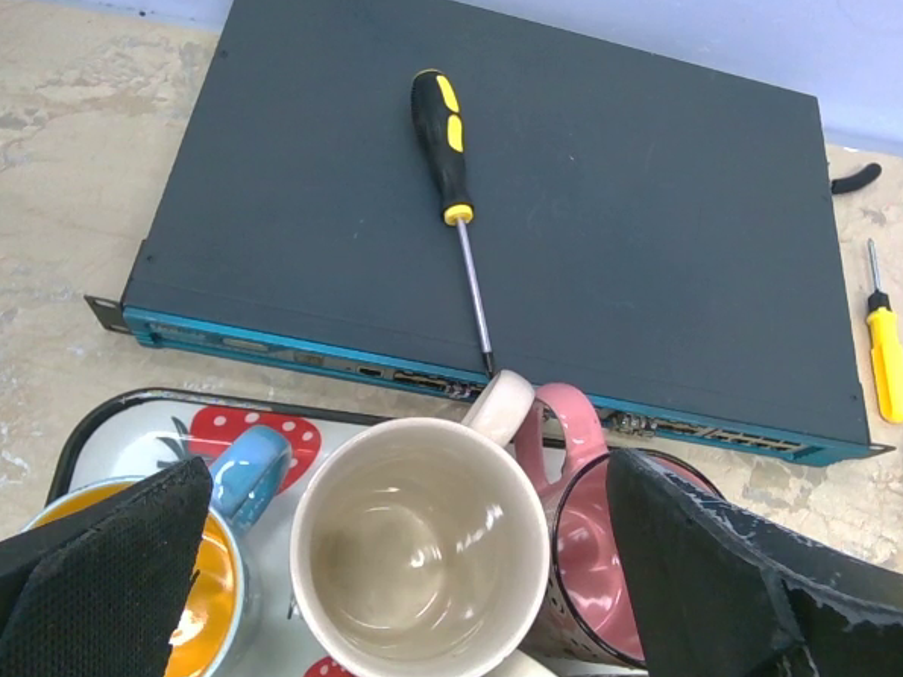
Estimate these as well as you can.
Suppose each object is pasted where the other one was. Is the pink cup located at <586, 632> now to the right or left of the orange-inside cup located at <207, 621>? left
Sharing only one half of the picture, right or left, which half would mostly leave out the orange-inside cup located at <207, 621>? right
